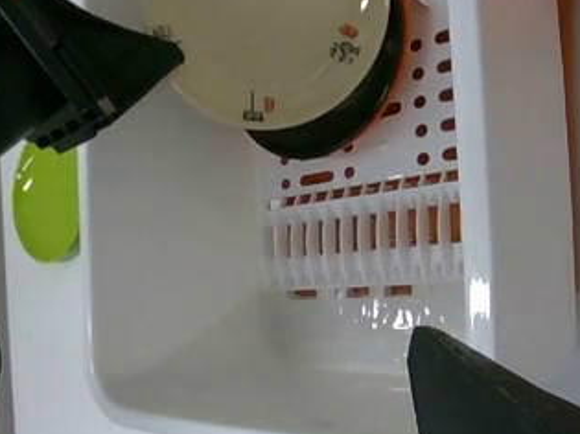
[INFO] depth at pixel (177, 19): 45.6 cm
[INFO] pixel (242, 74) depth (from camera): 46.7 cm
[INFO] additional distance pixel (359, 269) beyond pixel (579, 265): 6.5 cm
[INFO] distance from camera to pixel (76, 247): 75.3 cm
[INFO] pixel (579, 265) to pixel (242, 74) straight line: 23.3 cm
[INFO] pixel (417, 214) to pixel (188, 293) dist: 16.6 cm
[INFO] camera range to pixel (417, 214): 46.1 cm
